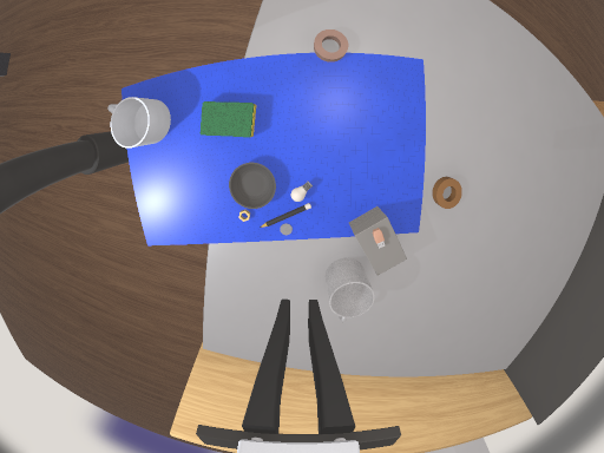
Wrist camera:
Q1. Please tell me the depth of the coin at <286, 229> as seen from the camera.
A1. 49.4 cm

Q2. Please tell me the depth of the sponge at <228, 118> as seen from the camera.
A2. 38.9 cm

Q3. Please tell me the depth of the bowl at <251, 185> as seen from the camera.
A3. 45.9 cm

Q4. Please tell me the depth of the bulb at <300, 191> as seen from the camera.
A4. 44.6 cm

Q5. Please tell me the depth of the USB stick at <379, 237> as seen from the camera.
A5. 42.2 cm

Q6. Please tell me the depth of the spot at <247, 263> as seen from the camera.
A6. 52.5 cm

